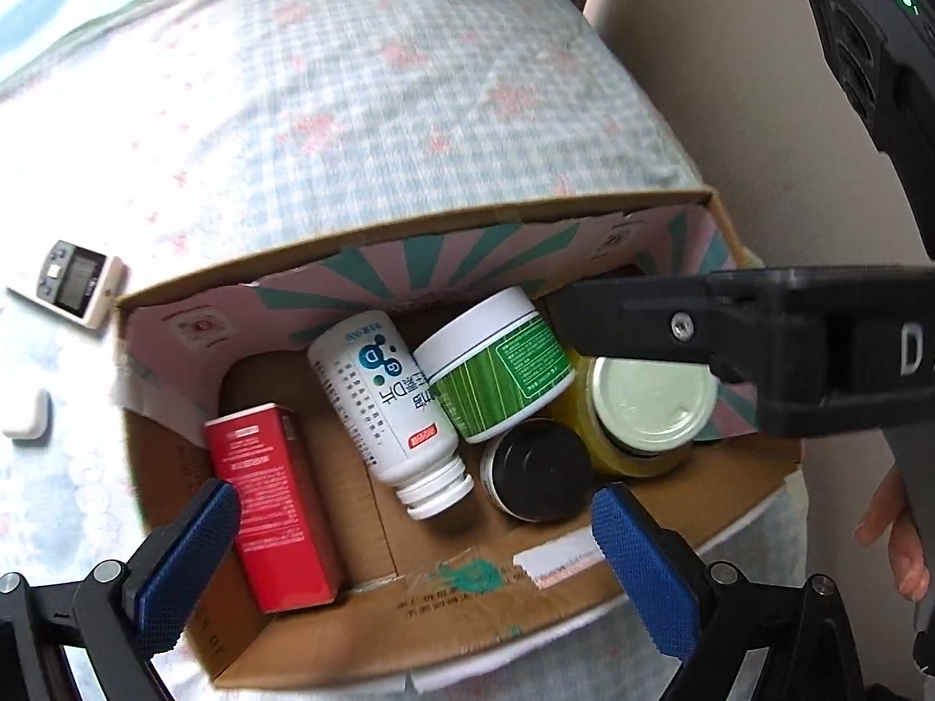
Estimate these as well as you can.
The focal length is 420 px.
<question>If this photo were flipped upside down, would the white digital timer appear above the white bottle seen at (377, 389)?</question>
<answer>No</answer>
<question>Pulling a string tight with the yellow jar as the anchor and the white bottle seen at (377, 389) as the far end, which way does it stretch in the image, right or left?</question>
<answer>Left</answer>
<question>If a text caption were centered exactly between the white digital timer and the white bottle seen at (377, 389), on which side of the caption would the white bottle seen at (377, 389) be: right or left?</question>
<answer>Right</answer>
